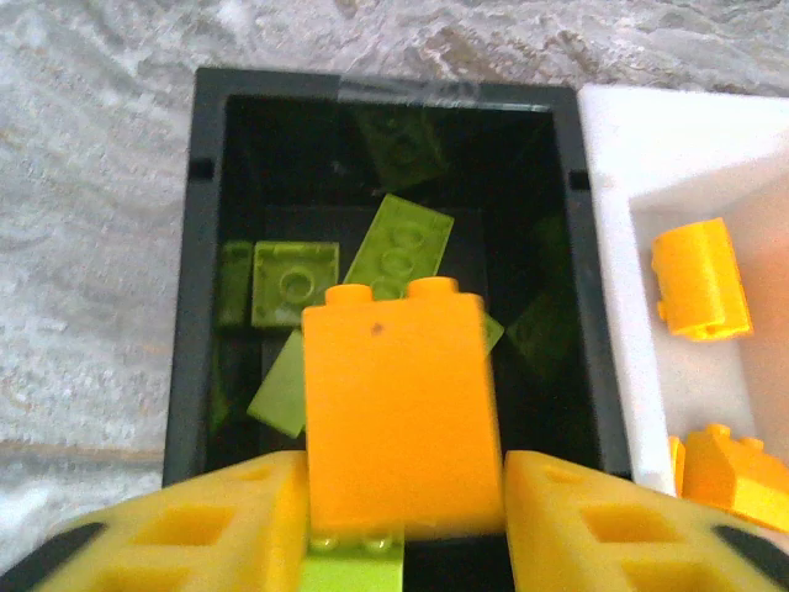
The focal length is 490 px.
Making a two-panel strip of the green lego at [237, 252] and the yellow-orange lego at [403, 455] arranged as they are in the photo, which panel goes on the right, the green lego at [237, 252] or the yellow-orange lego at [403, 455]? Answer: The yellow-orange lego
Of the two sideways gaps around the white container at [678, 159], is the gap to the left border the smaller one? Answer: No
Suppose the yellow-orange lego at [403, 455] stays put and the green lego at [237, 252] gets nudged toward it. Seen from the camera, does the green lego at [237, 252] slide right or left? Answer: Right
